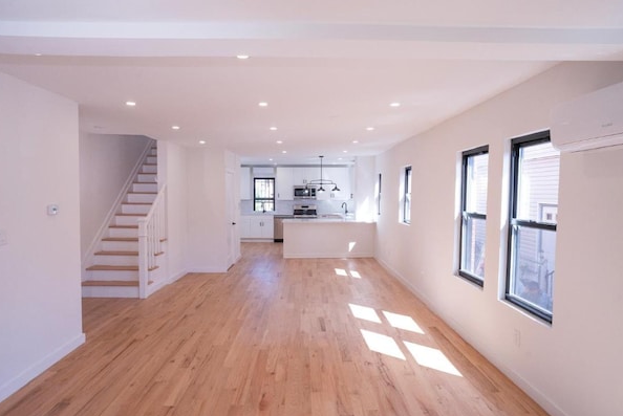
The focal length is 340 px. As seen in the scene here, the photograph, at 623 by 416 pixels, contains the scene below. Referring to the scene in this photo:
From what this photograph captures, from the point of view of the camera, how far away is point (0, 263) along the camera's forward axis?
2.54 m

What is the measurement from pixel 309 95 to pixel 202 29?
1.45 m

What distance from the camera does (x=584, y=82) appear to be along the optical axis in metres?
2.17

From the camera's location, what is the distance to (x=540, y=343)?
8.12 feet

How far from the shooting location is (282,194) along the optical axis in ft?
36.0

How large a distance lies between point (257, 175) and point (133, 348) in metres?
8.14

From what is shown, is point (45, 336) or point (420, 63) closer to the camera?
point (420, 63)

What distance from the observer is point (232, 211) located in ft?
24.2

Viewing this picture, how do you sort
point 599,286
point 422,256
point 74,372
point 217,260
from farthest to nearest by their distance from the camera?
point 217,260 > point 422,256 > point 74,372 > point 599,286

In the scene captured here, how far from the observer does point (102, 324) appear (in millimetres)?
4012

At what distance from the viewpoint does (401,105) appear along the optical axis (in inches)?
135

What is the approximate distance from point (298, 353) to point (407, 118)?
2874 mm

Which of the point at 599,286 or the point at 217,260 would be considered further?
the point at 217,260

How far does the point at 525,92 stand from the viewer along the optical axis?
267cm

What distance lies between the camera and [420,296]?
4.97 meters

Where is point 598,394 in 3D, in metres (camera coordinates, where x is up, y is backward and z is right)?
(-1.08, -1.99, 1.67)

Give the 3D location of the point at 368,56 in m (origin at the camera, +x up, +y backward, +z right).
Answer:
(0.86, -1.94, 0.33)

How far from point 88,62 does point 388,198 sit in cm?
564

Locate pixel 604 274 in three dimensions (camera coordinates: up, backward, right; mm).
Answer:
(-382, -1983, 1697)

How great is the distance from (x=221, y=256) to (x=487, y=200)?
4957 millimetres

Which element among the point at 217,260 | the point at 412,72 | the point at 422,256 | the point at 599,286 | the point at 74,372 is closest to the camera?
the point at 599,286

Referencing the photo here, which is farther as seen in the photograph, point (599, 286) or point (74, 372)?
point (74, 372)

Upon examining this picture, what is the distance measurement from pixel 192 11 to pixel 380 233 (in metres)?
6.52
